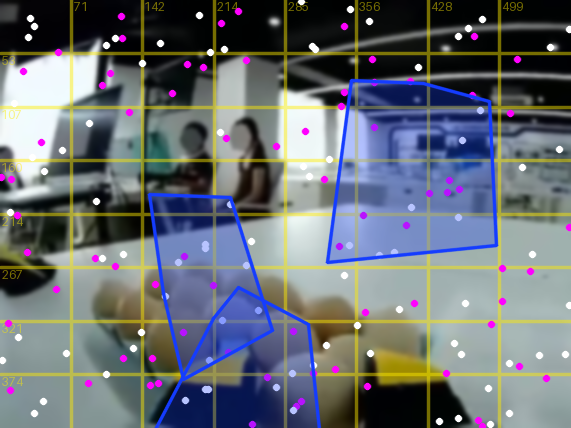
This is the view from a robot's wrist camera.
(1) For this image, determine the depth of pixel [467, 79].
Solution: 15.9 feet
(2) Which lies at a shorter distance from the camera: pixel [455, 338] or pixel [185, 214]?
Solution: Pixel [455, 338]
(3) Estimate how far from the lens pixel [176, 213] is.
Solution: 7.7 feet
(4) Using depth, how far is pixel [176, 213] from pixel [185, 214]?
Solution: 0.3 feet
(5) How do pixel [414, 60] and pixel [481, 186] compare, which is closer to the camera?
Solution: Pixel [481, 186]
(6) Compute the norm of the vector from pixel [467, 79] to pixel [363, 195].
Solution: 12.8 feet
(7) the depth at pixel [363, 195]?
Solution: 10.5 feet
